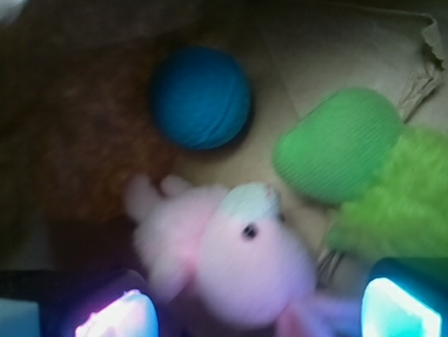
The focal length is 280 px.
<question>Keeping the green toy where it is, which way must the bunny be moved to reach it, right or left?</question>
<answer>right</answer>
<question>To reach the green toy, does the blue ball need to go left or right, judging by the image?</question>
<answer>right</answer>
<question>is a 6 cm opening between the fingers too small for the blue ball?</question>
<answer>no</answer>
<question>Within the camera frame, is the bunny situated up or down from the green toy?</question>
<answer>down</answer>
